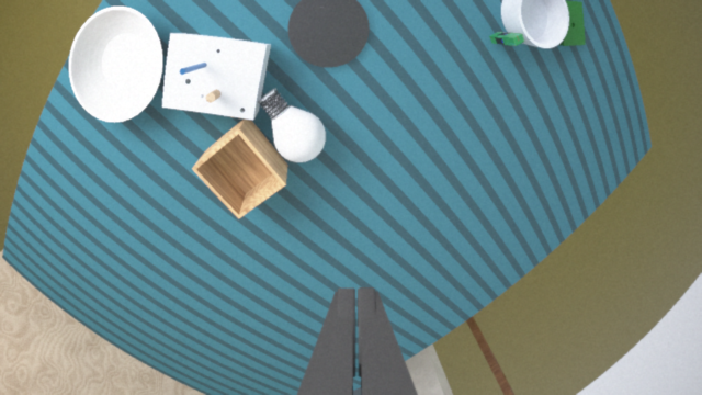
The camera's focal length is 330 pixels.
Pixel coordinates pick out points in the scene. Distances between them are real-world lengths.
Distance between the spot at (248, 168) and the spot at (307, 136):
10.5 cm
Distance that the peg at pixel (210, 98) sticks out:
2.4 cm
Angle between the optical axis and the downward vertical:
28°
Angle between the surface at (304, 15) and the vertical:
90°
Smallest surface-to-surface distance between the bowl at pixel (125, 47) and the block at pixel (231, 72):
0.9 cm
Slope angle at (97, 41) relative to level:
43°
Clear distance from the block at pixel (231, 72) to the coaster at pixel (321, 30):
2.1 cm
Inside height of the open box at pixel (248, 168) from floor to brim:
5.5 cm
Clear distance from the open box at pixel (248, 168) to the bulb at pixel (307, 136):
1.0 cm
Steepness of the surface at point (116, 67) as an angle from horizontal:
0°
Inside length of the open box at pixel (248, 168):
7.1 cm
